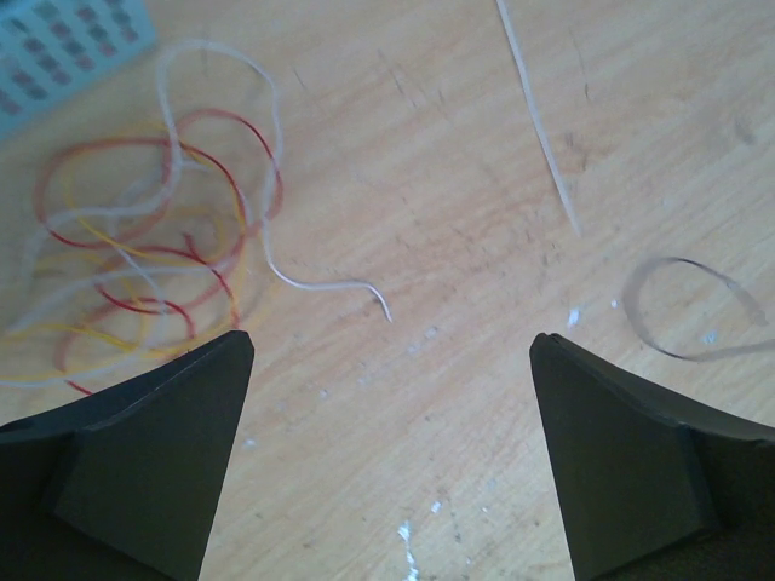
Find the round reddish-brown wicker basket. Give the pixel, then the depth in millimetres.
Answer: I don't see the round reddish-brown wicker basket anywhere in the frame.
